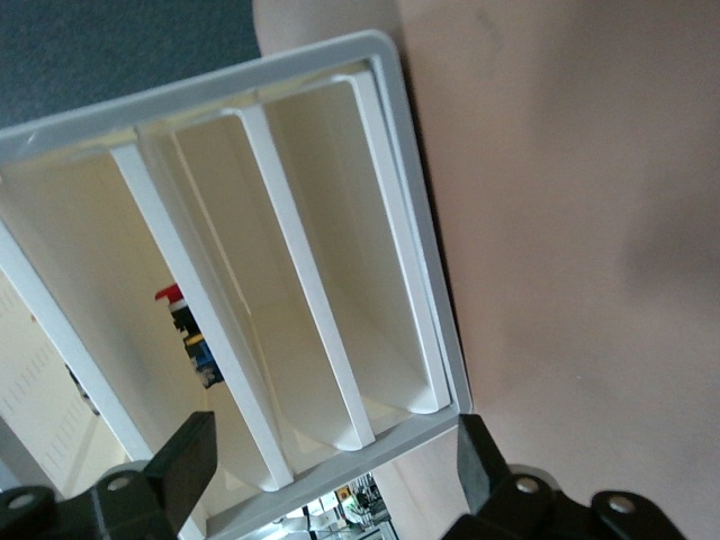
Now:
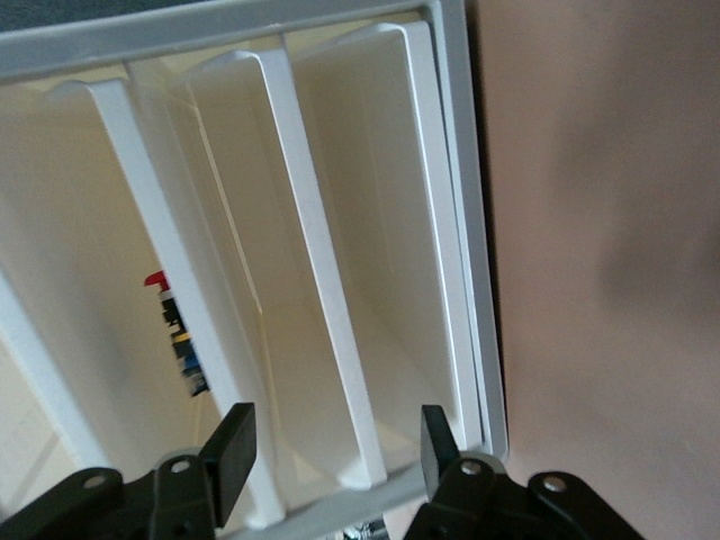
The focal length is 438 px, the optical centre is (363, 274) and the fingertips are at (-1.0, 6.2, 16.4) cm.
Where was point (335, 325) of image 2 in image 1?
[319, 316]
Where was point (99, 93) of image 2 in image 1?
[119, 155]
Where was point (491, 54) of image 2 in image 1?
[422, 94]
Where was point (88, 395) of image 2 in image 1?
[125, 393]
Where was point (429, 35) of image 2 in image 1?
[373, 81]
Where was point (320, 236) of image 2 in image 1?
[300, 245]
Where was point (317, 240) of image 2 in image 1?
[299, 248]
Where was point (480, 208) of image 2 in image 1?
[428, 212]
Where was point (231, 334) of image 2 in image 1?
[234, 334]
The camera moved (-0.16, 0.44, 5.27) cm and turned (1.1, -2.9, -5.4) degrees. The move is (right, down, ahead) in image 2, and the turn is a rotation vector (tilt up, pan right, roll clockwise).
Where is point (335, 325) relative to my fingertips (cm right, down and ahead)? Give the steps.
Same point in image 1: (319, 316)
Lens distortion: small
With the camera's turn undone = (319, 316) rotated by (-1.1, 2.9, 5.4) degrees = (337, 321)
Parallax in y = 321 − 325 = -4 px, too small to triangulate
Depth ≈ 22.1 cm
Right of the camera = (x − centre x) × depth ÷ focal length = (335 − 363) × 22.1 ÷ 438 = -1.4 cm
Down from the camera = (y − centre y) × depth ÷ focal length = (325 − 274) × 22.1 ÷ 438 = 2.6 cm
From the fingertips = (right, down, depth) − fingertips = (-1.4, 2.6, 22.1) − (-1.0, 6.2, 16.4) = (-0.4, -3.6, 5.7) cm
Would closing now pinch that exact spot? no
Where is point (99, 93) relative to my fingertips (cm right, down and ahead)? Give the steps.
Same point in image 1: (119, 155)
Lens distortion: small
With the camera's turn undone = (119, 155) rotated by (-1.1, 2.9, 5.4) degrees = (160, 146)
Parallax in x = 160 − 99 = 61 px
Pixels from centre = 160 − 363 = -203 px
Depth = (focal length × move right − pixels from centre × move ahead) ÷ parallax = (438 × (-0.16) − (-203) × 5.27) ÷ 61 = (-70.08 − (-1069.81)) ÷ 61 = 999.73 ÷ 61 = 16.4 cm
Right of the camera ≈ -10.0 cm
Down from the camera ≈ -6.9 cm
From the fingertips = (right, down, depth) − fingertips = (-10.0, -6.9, 16.4) − (-1.0, 6.2, 16.4) = (-9.0, -13.1, 0.0) cm
Would closing now pinch that exact spot? no
